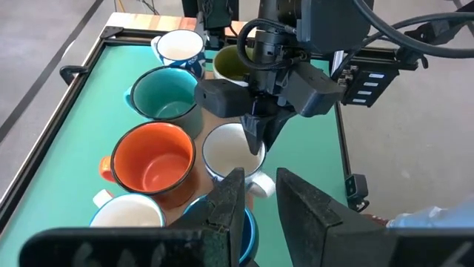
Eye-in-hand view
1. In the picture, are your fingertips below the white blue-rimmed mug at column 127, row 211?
No.
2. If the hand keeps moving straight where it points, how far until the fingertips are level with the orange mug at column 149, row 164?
26.1 cm.
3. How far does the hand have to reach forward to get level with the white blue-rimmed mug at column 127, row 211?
13.8 cm.
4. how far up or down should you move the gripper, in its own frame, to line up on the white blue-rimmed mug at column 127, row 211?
Down 12.4 cm.
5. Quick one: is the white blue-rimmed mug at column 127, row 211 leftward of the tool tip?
Yes.
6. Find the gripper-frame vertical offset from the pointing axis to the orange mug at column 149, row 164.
Down 12.5 cm.
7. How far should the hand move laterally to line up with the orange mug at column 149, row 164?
Left 16.1 cm.
